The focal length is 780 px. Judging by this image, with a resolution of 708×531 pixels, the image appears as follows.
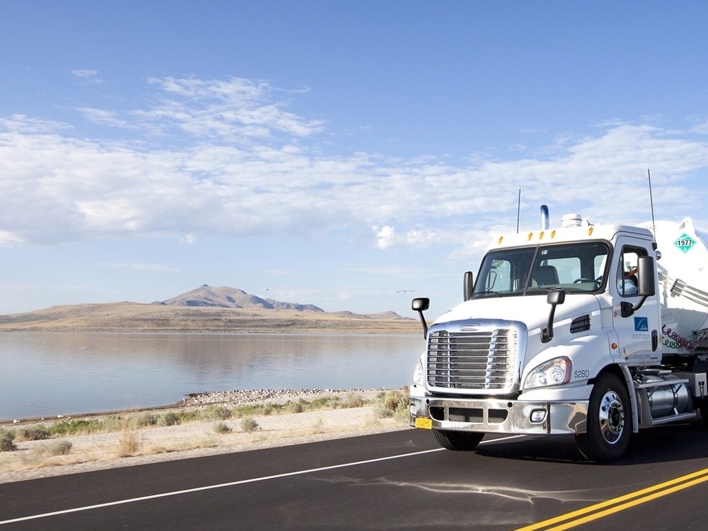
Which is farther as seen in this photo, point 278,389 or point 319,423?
point 278,389

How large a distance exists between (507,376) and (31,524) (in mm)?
5289

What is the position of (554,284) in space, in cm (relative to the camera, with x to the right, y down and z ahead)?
(278, 27, 1065)

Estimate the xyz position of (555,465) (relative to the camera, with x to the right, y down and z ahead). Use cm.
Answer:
(258, 257, 985)

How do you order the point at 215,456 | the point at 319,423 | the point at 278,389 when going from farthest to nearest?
the point at 278,389, the point at 319,423, the point at 215,456

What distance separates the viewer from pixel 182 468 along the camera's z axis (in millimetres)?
11137

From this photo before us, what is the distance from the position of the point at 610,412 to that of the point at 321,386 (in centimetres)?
3846

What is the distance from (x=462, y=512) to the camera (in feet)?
24.0

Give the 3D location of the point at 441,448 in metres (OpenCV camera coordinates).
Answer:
(1.33, 2.77, 11.76)

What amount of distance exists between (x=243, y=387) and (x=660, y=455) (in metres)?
38.8

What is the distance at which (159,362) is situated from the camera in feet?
236

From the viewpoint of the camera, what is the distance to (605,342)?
10028 millimetres

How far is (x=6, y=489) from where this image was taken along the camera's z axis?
10.1 metres

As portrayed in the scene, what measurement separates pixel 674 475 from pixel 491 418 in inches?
88.1

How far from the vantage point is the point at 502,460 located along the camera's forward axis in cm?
1039

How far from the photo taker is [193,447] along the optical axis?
1424 cm

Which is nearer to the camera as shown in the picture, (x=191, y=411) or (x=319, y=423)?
(x=319, y=423)

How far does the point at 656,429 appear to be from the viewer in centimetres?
1358

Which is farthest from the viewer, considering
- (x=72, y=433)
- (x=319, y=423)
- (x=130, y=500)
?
(x=72, y=433)

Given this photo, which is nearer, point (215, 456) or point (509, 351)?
point (509, 351)

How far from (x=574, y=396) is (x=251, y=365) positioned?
200ft

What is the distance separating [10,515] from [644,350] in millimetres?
8098

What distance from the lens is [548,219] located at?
1195 cm
